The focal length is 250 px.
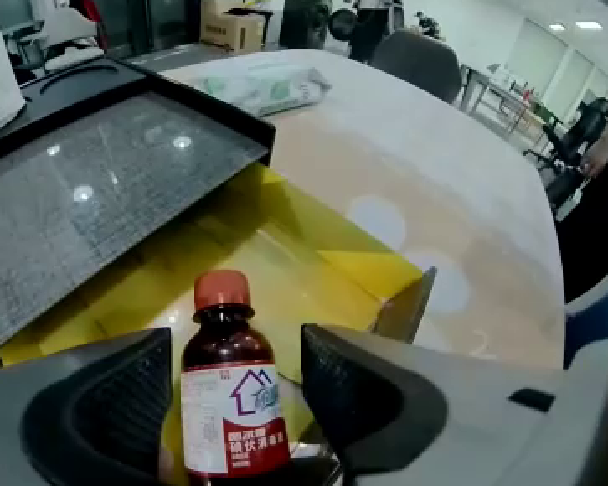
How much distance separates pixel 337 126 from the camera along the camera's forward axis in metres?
0.37

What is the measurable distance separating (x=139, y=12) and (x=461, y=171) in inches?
144.75

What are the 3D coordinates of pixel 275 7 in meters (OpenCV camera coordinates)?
(-0.230, -3.800, 3.117)

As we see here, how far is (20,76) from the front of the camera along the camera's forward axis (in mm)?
984

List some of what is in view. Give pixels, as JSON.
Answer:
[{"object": "small brown bottle", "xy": [231, 404]}, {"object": "open yellow box", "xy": [285, 243]}]

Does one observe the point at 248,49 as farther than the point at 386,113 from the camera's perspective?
Yes

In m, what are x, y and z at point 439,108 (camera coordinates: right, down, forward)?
(0.330, -0.296, 0.535)

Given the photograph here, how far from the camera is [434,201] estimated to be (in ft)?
1.02

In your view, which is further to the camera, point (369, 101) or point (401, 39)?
point (401, 39)

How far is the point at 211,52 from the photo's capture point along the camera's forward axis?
258.8 cm

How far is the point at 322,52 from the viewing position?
613 millimetres

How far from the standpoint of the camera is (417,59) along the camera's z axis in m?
1.04

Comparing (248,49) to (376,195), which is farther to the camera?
(248,49)

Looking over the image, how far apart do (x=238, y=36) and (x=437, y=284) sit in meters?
3.52

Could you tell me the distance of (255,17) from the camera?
2.46 metres

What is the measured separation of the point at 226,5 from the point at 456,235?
380.4 centimetres

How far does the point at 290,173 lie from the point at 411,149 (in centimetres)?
21.2

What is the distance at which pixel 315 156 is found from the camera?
30.8 cm
